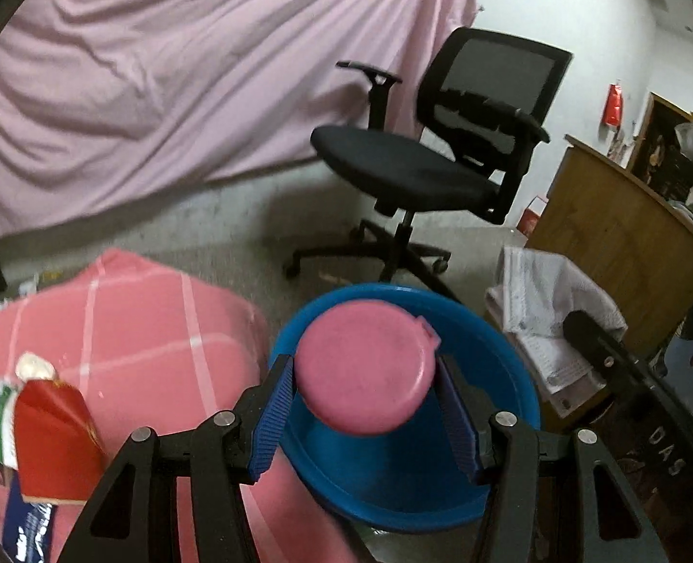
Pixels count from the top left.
- Can you tell how far pixel 276,169 is from the camera? (in inches)
- 38.6 inches
- is pixel 546,176 more distant from the lens than pixel 301,459
Answer yes or no.
- Yes
- For this image, determine the depth of pixel 341,343. (in inches)
- 4.3 inches
- Which is nearer in depth, pixel 182,445 or pixel 276,275?
- Pixel 182,445
- Depth estimate for pixel 266,387, please. (in inches)
- 3.6 inches
